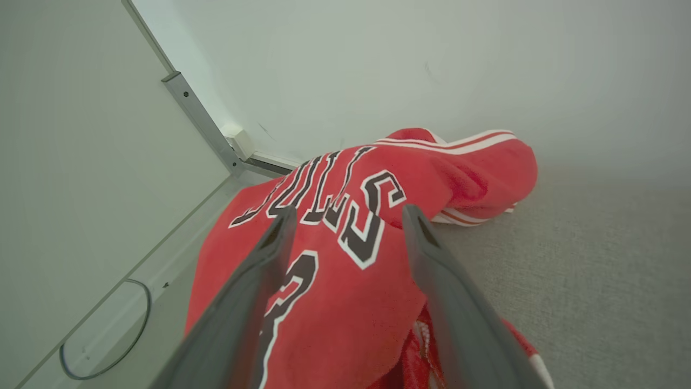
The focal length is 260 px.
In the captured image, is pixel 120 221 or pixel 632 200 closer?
pixel 632 200

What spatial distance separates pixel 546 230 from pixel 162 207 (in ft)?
2.342

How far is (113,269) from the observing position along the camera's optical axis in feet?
1.776

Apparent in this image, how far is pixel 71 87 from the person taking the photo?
0.427m

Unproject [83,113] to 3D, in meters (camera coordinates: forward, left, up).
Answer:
(0.455, 0.474, 0.169)

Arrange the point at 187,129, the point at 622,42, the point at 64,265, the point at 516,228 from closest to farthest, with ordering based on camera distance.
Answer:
the point at 516,228 < the point at 622,42 < the point at 64,265 < the point at 187,129

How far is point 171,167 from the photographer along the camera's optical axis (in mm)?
609

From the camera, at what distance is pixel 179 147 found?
618mm

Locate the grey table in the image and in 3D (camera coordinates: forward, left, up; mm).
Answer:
[594, 281], at (187, -188, -57)

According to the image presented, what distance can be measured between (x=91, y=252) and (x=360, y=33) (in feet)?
2.154

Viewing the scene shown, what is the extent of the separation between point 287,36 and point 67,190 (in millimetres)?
511

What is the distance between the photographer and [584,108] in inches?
12.37

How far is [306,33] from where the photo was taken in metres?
0.436

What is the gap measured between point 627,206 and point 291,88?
0.538 m

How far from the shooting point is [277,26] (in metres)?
0.454

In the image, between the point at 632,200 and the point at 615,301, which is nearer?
the point at 615,301

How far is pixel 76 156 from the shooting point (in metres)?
0.472

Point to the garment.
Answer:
(464, 173)

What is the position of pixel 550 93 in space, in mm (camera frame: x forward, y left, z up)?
(322, -265, 144)
